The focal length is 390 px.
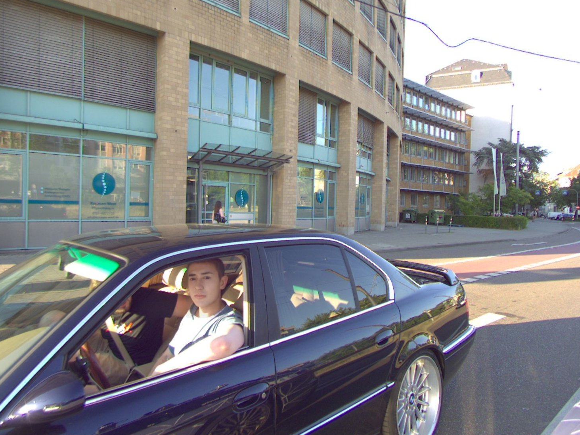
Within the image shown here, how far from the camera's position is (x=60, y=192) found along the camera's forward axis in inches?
448

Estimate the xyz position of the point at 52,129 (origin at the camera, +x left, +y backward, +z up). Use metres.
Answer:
(6.94, -11.14, 2.47)

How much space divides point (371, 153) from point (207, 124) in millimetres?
14096

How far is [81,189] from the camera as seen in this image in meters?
11.8

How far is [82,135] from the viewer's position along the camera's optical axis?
1167cm

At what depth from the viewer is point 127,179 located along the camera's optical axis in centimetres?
1258

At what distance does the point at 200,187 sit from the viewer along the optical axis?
1373cm

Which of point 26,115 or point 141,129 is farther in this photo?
point 141,129

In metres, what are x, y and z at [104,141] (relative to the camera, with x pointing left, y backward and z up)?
(6.16, -12.70, 2.41)

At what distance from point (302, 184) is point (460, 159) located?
47.2 metres

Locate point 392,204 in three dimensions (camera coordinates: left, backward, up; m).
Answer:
(-7.87, -30.83, 0.95)

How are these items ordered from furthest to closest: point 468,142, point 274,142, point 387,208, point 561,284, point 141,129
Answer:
1. point 468,142
2. point 387,208
3. point 274,142
4. point 141,129
5. point 561,284

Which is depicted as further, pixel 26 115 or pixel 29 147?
pixel 29 147

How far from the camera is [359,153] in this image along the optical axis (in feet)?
78.1

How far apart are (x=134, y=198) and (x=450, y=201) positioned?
52783mm

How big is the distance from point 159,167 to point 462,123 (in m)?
52.6

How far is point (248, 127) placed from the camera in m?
18.5

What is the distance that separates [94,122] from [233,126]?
5235 mm

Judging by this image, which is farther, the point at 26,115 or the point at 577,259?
the point at 577,259

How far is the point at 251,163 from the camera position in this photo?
16.0m

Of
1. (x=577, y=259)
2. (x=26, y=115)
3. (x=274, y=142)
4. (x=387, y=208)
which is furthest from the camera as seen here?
(x=387, y=208)

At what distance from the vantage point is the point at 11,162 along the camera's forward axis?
418 inches

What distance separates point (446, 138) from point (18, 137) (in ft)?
175
